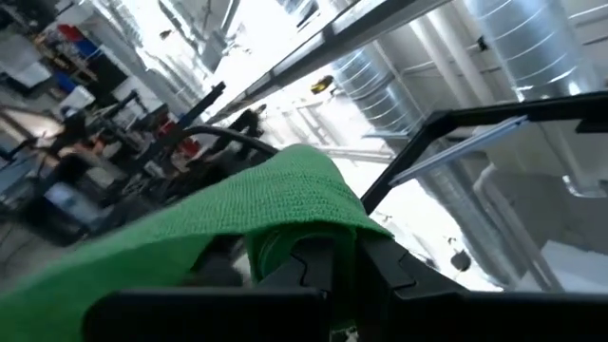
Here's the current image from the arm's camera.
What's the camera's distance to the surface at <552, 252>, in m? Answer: Approx. 2.855 m.
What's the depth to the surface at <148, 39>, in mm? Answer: Approx. 4420 mm.
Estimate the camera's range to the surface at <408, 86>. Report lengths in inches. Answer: Approx. 110.6 in.
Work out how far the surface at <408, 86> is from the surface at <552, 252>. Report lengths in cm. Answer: Approx. 205.6 cm.
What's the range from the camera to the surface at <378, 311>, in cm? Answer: Approx. 6.4 cm.
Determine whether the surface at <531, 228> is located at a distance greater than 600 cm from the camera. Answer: No.
